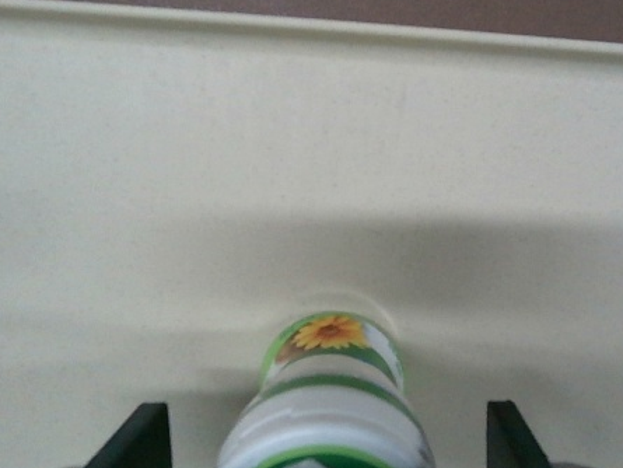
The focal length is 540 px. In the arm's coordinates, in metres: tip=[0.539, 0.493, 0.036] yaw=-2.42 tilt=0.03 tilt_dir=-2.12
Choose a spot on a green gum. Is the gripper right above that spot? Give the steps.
Green gum: pixel (328, 444)
Where the gripper would land: (331, 406)
Gap right in the image ~ 0.002 m
Gap up in the image ~ 0.011 m, ignoring height (the point only appears below the landing spot because of the viewpoint)
Image right, in the arm's axes = (cos(yaw), sin(yaw)) = (cos(-2.42), sin(-2.42)) = (-0.751, -0.661)
Image up, in the arm's axes = (-sin(yaw), cos(yaw)) = (0.661, -0.751)
Move = gap right * image right + gap up * image up = 0.002 * (-0.751, -0.661) + 0.011 * (0.661, -0.751) = (0.006, -0.010) m
Target = tip + move = (0.539, 0.493) + (0.006, -0.010) = (0.545, 0.483) m
Distance to move = sqrt(0.006**2 + (-0.010)**2) = 0.012 m
Lined up (within 0.02 m)? 0.012 < 0.02, so yes
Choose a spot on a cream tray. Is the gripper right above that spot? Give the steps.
Cream tray: pixel (122, 164)
Where the gripper would land: (331, 406)
Gap right in the image ~ -0.070 m
Gap up in the image ~ 0.070 m
Image right, in the arm's axes = (cos(yaw), sin(yaw)) = (cos(-2.42), sin(-2.42)) = (-0.751, -0.661)
Image up, in the arm's axes = (-sin(yaw), cos(yaw)) = (0.661, -0.751)
Move = gap right * image right + gap up * image up = -0.070 * (-0.751, -0.661) + 0.070 * (0.661, -0.751) = (0.099, -0.006) m
Target = tip + move = (0.539, 0.493) + (0.099, -0.006) = (0.638, 0.487) m
Distance to move = sqrt(0.099**2 + (-0.006)**2) = 0.099 m
Lined up (within 0.02 m)? 0.099 >= 0.02, so no
